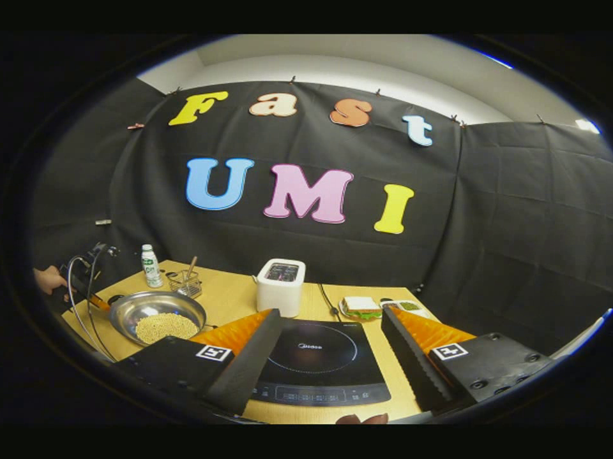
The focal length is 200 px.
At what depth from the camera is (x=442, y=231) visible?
860mm

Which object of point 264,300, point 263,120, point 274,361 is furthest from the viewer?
point 263,120

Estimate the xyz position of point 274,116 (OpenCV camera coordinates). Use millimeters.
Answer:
(-179, -629, 761)

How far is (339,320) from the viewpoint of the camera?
0.478 meters

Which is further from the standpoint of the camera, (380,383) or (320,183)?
(320,183)

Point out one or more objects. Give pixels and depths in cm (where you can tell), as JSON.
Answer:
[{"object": "pot", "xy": [159, 313]}, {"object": "sandwich", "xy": [359, 308], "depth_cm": 49.0}, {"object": "cooktop", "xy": [317, 360], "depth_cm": 28.7}, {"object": "cable", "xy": [325, 298]}]

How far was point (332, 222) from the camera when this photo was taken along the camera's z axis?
852 mm

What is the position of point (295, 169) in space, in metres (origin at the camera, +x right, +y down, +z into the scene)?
(-0.055, -0.298, 0.812)

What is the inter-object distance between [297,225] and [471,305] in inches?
39.88

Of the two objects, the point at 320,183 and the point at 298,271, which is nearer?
the point at 298,271

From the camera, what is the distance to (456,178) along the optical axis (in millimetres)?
799

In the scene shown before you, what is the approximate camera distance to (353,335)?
373 mm

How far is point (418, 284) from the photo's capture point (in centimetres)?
91.8

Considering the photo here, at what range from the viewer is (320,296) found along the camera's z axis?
0.677 meters

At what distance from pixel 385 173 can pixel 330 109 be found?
45.4 cm

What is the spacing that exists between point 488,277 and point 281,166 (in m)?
1.165

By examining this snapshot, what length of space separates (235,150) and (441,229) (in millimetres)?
1153

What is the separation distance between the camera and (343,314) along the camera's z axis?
53.6cm
